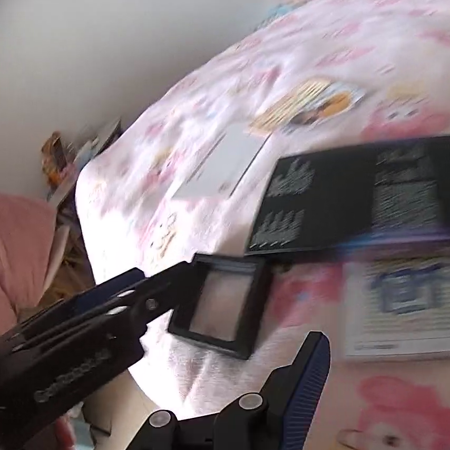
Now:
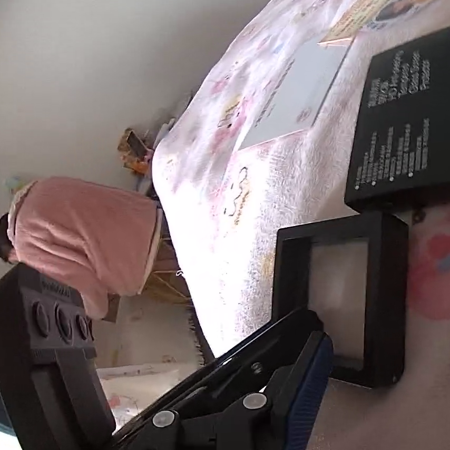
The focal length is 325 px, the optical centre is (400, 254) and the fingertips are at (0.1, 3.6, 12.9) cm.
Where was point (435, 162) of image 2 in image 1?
[300, 238]
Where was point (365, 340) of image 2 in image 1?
[235, 331]
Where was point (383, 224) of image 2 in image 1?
[263, 267]
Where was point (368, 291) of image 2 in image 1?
[244, 304]
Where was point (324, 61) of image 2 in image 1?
[245, 148]
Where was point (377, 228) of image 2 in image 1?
[259, 269]
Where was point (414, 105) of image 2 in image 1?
[297, 200]
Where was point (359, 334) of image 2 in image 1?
[232, 327]
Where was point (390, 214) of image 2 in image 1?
[270, 264]
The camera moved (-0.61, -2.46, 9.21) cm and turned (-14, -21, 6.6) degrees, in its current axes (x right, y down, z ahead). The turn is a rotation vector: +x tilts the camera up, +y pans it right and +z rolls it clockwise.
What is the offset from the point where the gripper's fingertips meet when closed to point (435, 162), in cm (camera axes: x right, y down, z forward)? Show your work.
In image 1: (300, 238)
Lens distortion: too large to triangulate
Depth by eye ~ 11.9 cm
Right of the camera = (x - centre x) * depth / focal length = (435 - 400) * 11.9 / 325 = 1.3 cm
Down from the camera = (y - centre y) * depth / focal length = (162 - 254) * 11.9 / 325 = -3.4 cm
Offset = (right, down, depth) - fingertips = (1.3, -3.4, 11.9) - (0.1, 3.6, 12.9) = (1.2, -7.0, -1.0) cm
Would the fingertips close on that exact spot? no
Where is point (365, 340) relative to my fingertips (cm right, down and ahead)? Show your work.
In image 1: (235, 331)
Lens distortion: too large to triangulate
Depth by eye ~ 11.9 cm
Right of the camera ~ -1.3 cm
Down from the camera ~ 3.3 cm
Offset = (right, down, depth) - fingertips = (-1.3, 3.3, 11.9) - (0.1, 3.6, 12.9) = (-1.4, -0.3, -1.0) cm
Would the fingertips close on that exact spot? yes
